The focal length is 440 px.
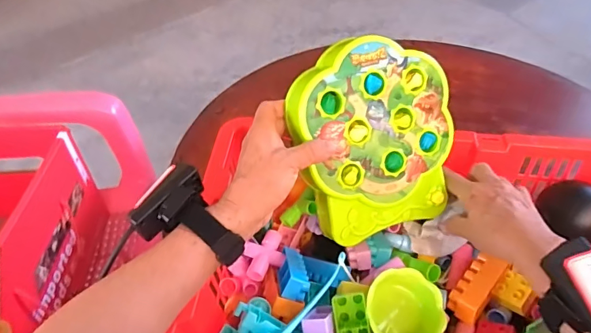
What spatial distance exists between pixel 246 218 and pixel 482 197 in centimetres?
22.8

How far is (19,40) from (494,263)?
2064mm

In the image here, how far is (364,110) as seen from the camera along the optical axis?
420 millimetres

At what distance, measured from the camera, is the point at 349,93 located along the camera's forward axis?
41.1 centimetres

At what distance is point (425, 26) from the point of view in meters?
1.876

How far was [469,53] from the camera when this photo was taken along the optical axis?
89.8 centimetres

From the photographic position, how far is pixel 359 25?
1879 millimetres

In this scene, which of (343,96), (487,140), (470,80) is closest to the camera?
(343,96)

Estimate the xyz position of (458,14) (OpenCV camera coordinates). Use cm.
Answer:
(71.7, -67.1, 192.0)

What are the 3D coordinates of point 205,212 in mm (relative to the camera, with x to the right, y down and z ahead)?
(-77, 39, 371)

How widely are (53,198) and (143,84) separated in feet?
3.806

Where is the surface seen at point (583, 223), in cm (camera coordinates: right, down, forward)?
(31.2, 6.2, 47.3)

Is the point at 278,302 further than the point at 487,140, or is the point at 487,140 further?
the point at 487,140

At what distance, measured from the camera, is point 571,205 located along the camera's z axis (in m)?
0.486

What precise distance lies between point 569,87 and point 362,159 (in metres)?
0.570

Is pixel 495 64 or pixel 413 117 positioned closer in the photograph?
pixel 413 117

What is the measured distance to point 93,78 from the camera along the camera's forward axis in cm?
167.0

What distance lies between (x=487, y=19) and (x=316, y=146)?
5.862ft

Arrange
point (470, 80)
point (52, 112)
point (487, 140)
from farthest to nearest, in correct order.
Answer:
point (470, 80) > point (52, 112) > point (487, 140)

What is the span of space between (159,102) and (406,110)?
1.356 meters

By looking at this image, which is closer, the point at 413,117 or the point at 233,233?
the point at 233,233

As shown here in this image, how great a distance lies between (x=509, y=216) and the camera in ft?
1.308

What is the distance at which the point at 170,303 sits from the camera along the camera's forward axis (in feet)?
1.090
